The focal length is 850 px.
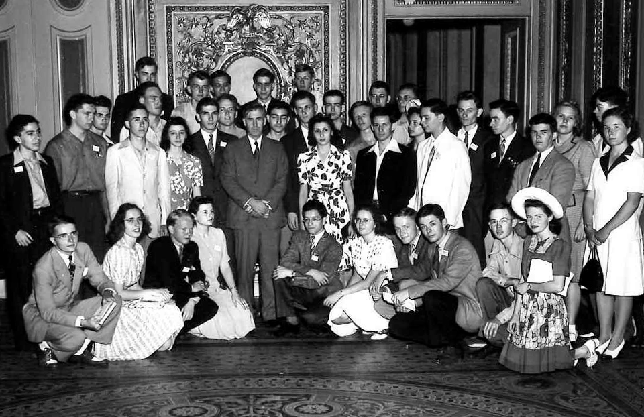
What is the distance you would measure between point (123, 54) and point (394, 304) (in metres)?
3.69

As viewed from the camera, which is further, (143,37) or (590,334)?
(143,37)

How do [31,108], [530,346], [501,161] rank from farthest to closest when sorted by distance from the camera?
[31,108] → [501,161] → [530,346]

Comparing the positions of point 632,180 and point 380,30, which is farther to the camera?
point 380,30

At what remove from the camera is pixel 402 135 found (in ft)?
21.4

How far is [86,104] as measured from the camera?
18.5 feet

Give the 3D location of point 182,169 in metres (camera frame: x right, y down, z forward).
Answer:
(-0.94, -0.27, 5.76)

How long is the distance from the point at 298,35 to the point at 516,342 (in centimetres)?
412

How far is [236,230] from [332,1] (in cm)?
283

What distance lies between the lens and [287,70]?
7.75m

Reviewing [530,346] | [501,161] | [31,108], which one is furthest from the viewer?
[31,108]

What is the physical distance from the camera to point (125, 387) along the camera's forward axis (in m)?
4.34

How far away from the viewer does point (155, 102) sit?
6102 millimetres

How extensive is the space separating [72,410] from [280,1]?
4743 millimetres

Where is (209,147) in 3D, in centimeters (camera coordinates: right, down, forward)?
(-79, -43, 600)

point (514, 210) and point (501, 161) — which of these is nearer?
point (514, 210)

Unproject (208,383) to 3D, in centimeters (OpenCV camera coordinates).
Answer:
(-58, 90, 437)

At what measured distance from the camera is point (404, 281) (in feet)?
17.4

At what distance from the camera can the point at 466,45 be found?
11.5m

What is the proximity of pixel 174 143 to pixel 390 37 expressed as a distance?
6.84 m

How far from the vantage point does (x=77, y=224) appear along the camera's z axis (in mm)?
5613

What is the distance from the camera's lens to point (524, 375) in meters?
4.48

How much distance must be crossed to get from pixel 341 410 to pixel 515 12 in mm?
4854
